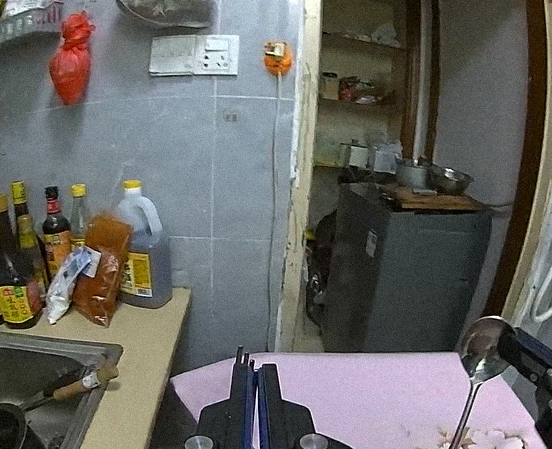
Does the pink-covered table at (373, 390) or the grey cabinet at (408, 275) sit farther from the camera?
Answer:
the grey cabinet
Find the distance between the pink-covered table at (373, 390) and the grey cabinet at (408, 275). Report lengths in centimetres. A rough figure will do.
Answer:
80 centimetres
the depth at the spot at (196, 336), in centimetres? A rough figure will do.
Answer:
81 centimetres
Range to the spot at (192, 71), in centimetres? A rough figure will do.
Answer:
64 centimetres
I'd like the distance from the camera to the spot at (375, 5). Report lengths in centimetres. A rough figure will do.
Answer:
182 centimetres
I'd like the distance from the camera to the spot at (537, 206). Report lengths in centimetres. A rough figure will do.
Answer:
81 centimetres
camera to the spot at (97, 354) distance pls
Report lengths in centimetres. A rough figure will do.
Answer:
51 centimetres
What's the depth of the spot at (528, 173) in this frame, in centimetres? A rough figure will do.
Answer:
85 centimetres
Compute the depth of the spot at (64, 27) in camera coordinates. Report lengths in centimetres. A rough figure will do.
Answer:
53 centimetres
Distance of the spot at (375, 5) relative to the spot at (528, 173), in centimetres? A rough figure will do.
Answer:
154 centimetres
